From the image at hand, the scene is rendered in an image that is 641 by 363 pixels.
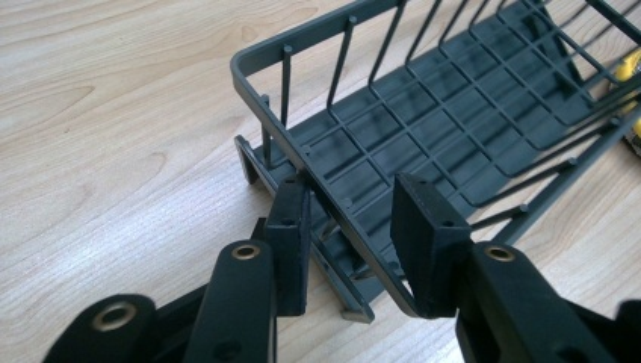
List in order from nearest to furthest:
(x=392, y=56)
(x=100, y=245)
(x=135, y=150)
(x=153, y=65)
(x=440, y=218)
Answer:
(x=440, y=218) < (x=100, y=245) < (x=135, y=150) < (x=153, y=65) < (x=392, y=56)

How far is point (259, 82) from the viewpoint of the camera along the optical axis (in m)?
0.218

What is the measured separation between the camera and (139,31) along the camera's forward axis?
220mm

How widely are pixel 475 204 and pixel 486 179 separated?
0.025 metres

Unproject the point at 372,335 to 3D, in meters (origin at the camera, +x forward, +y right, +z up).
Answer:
(0.173, 0.027, -0.081)

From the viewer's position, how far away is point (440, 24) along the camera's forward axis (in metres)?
0.261

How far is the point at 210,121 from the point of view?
0.203 meters

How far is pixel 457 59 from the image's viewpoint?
0.792 ft

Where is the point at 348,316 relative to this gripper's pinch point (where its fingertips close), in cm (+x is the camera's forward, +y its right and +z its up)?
(5.6, 0.5, -6.2)

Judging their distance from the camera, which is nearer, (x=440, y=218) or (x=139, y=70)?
(x=440, y=218)

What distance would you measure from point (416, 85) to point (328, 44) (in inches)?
2.74

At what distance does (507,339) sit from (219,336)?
0.047m

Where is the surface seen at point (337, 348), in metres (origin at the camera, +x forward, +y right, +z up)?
(0.169, 0.009, -0.086)

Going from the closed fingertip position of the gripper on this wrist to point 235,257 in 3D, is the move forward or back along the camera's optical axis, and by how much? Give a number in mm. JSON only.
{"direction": "back", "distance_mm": 44}

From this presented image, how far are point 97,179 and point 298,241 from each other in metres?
0.159

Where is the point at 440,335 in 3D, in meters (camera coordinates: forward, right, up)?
(0.177, 0.065, -0.083)

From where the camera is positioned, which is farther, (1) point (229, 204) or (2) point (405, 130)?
(2) point (405, 130)

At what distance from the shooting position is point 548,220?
0.687 feet

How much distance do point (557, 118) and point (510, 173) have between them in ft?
0.208

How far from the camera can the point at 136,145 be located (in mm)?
191

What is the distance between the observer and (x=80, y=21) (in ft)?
0.709

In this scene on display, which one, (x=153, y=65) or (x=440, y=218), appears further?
(x=153, y=65)

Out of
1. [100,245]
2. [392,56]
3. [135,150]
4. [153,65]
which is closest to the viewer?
[100,245]

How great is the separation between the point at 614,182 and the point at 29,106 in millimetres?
381

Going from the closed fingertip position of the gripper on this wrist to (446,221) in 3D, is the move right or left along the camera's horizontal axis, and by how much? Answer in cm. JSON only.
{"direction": "right", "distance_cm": 2.0}

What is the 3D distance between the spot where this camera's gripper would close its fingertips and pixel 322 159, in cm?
8.6

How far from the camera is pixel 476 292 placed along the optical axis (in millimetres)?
67
